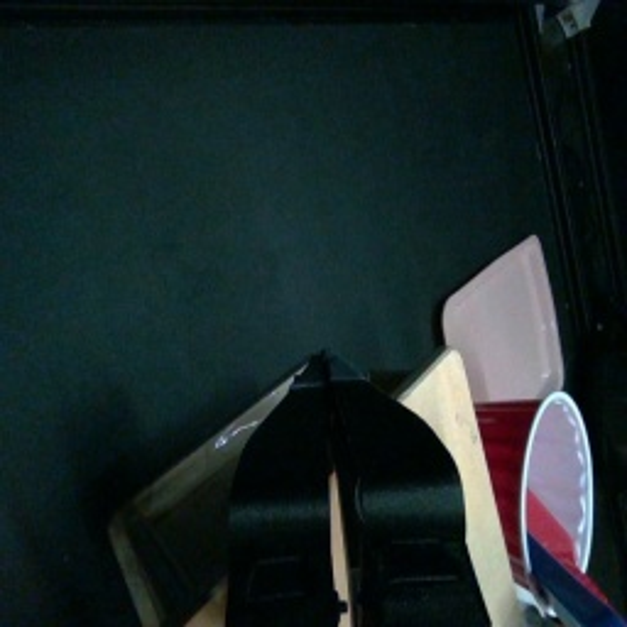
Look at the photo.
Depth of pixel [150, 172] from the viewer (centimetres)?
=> Approximately 19.9 centimetres
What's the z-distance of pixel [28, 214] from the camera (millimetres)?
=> Approximately 167 millimetres
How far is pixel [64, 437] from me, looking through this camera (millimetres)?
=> Approximately 171 millimetres
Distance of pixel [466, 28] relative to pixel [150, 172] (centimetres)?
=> Approximately 33.7 centimetres
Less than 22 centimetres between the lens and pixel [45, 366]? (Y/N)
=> Y
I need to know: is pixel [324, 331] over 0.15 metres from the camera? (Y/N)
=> Y
